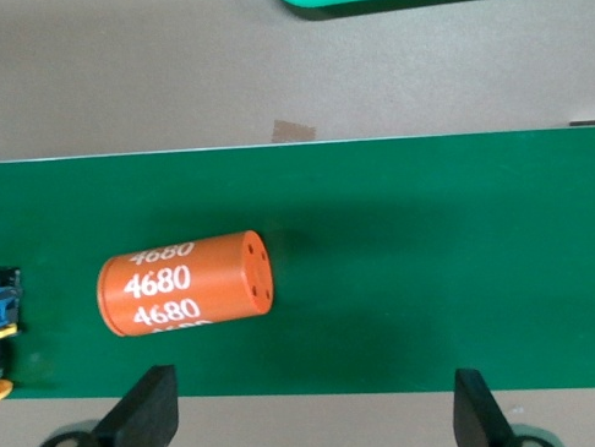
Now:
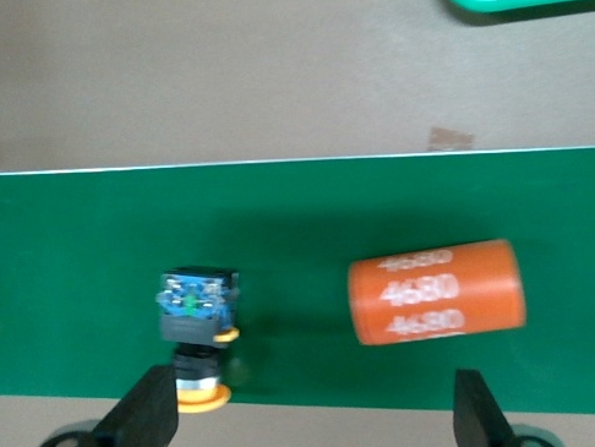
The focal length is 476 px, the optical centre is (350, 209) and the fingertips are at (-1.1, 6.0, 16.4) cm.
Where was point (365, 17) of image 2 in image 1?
[203, 11]
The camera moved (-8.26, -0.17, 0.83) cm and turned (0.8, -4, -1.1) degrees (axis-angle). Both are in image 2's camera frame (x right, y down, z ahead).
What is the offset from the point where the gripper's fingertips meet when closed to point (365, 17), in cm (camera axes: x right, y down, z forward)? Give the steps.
Match in image 1: (203, 11)
Lens distortion: small
With the camera's turn undone = (203, 11) rotated by (-0.8, 4, 1.1) degrees = (243, 20)
Disparity in x = 243 - 365 = -122 px
Pixels from centre = 243 - 350 = -107 px
Depth = (focal length * move right - pixels from centre * move ahead) / disparity = (476 * (-8.26) - (-107) * 0.83) / (-122) = (-3931.76 - (-88.81)) / (-122) = -3842.95 / (-122) = 31.5 cm
Right of the camera = (x - centre x) * depth / focal length = (365 - 350) * 31.5 / 476 = 1.0 cm
Down from the camera = (y - centre y) * depth / focal length = (17 - 209) * 31.5 / 476 = -12.7 cm
Offset = (right, down, depth) - fingertips = (1.0, -12.7, 31.5) - (-1.1, 6.0, 16.4) = (2.1, -18.7, 15.1) cm
Would the fingertips close on that exact spot? no
